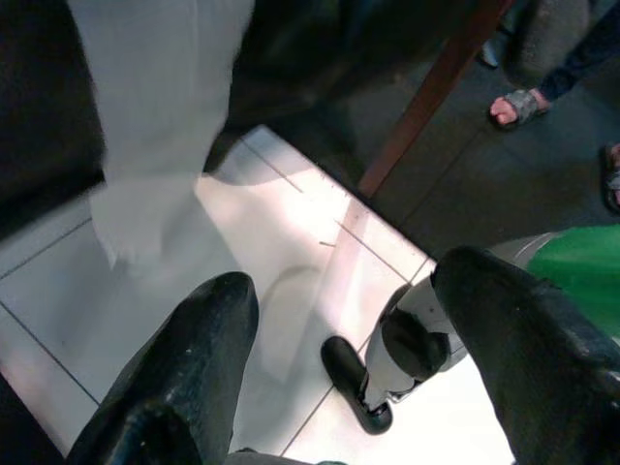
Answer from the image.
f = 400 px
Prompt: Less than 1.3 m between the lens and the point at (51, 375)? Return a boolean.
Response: True

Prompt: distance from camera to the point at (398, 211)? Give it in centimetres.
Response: About 99.7 cm.

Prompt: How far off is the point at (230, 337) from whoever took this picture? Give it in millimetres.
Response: About 78 mm.

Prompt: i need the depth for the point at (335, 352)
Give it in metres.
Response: About 0.718 m.

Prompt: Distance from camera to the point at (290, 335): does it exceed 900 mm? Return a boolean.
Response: False

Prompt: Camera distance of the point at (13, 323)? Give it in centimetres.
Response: About 63.8 cm.

